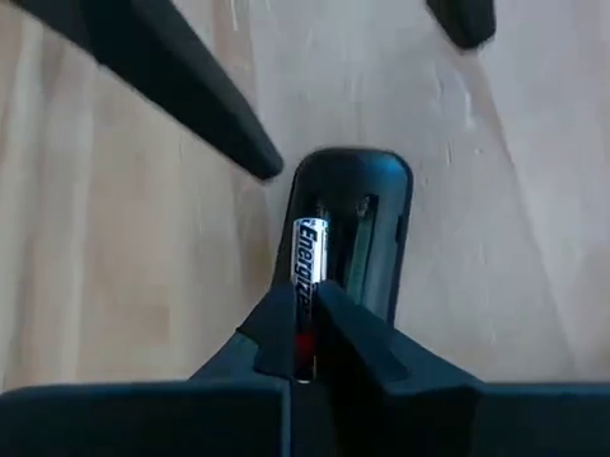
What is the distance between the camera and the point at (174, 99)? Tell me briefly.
Roughly 2.7in.

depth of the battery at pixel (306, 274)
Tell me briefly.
Somewhere near 4.0in.

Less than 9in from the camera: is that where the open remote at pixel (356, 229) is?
Yes

